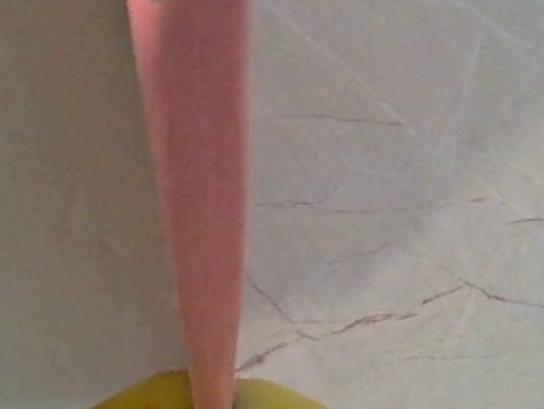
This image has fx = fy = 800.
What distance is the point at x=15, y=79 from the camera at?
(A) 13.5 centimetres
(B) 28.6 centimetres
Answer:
A
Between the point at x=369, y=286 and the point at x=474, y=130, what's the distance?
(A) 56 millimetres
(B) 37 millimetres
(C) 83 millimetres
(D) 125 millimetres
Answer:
B
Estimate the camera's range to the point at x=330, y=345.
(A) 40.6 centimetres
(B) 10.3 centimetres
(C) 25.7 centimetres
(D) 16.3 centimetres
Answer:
D
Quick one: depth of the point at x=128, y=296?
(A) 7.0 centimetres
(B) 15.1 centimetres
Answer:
B
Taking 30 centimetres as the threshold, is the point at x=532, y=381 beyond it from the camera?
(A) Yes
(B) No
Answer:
B
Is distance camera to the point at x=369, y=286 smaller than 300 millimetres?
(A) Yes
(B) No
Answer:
A
